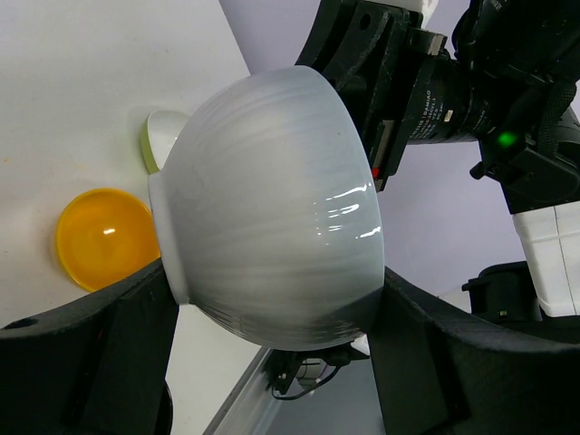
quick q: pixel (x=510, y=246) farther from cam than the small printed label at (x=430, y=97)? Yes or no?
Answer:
yes
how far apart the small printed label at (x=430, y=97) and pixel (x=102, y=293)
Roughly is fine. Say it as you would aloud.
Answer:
seven inches
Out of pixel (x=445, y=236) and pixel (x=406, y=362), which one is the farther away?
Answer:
pixel (x=445, y=236)
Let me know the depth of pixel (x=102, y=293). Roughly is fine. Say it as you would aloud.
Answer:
four inches
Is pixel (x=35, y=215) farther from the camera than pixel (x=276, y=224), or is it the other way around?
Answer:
pixel (x=35, y=215)
